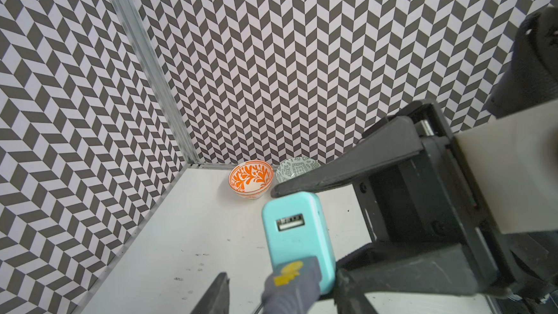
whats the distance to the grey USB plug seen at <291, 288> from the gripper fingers 2.4 cm
